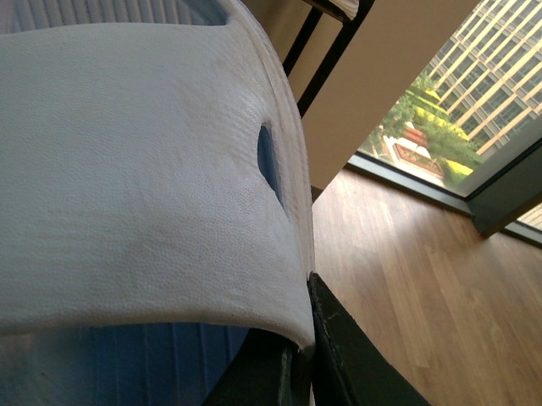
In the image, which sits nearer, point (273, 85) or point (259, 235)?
point (259, 235)

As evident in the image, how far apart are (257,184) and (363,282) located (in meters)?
0.862

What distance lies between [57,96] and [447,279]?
3.951 feet

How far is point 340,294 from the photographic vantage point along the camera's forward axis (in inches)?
31.97

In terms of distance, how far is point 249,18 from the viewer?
0.363ft

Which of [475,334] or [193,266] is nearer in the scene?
[193,266]

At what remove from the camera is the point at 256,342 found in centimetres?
6.6

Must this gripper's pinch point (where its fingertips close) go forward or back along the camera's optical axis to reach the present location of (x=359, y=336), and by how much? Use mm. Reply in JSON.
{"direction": "back", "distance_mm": 29}

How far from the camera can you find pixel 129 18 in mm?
115

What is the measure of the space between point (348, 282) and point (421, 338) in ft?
0.755

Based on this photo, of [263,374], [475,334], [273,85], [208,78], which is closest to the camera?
[263,374]

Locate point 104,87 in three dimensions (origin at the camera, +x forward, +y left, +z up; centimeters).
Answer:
(7.4, 3.7, 2.6)

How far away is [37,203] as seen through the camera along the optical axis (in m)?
0.060

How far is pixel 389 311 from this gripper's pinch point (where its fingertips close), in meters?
0.845

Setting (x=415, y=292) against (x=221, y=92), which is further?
(x=415, y=292)

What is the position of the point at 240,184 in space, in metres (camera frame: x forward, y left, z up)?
(0.073, 0.007, 0.005)

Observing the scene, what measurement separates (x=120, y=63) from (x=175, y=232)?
4.5cm

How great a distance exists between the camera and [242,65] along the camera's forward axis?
0.307 feet

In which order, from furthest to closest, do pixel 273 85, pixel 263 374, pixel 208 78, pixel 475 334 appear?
pixel 475 334
pixel 273 85
pixel 208 78
pixel 263 374

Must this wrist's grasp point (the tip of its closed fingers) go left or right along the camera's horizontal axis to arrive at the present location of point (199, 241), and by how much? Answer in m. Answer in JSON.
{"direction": "left", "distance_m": 0.021}

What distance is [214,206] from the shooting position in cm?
6.6

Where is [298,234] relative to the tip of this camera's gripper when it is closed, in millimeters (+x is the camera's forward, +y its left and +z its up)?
(-11, 1, 15)

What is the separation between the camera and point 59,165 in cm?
6.3

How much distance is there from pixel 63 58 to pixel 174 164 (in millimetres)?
41

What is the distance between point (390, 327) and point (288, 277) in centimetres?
84.8

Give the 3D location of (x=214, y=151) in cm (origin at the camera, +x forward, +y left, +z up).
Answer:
(7.3, 1.2, 1.2)

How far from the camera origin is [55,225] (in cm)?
5.9
